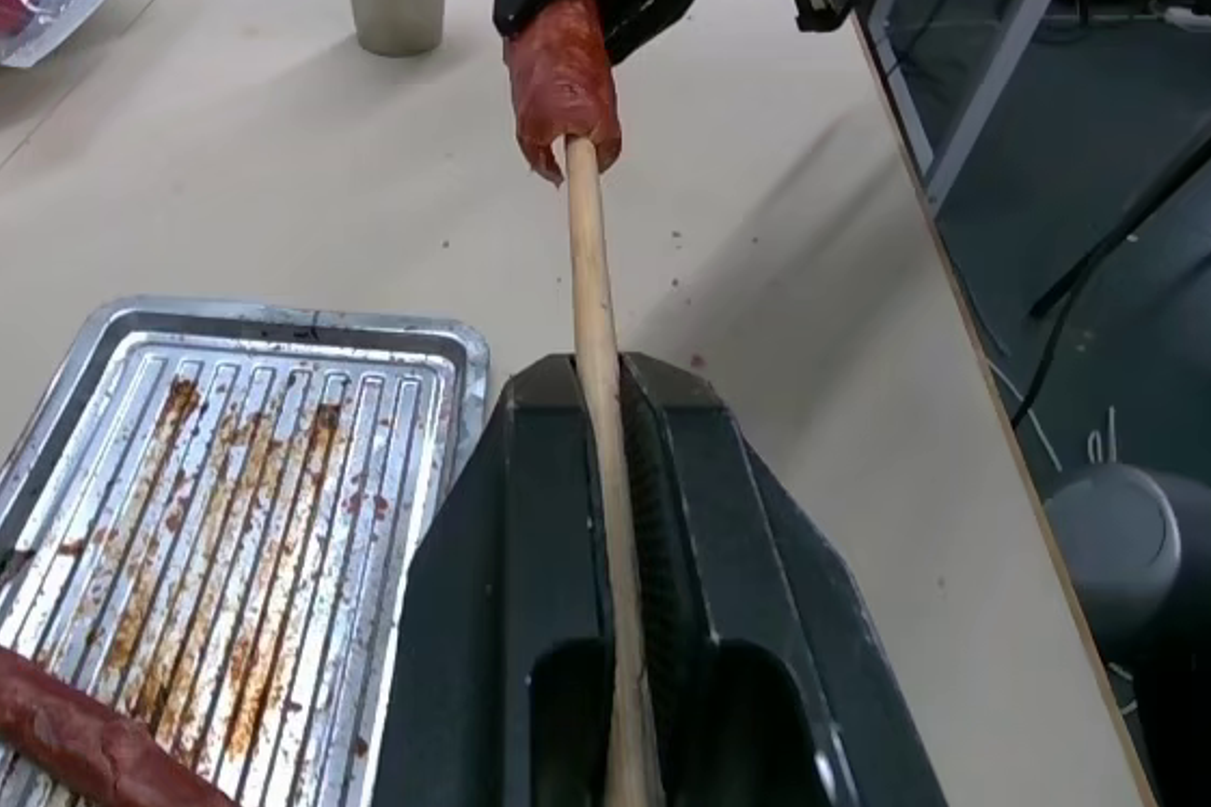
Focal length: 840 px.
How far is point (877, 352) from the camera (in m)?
0.315
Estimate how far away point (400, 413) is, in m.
0.273
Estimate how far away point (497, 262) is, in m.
0.334
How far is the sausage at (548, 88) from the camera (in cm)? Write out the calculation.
Actual size: about 1.8 cm
Endpoints: (511, 94), (612, 78)
Apparent size = sqrt((612 - 511)^2 + (94 - 78)^2) = 102 px
Depth = focal length * actual size / apparent size = 840 * 1.8 / 102 = 14.8 cm
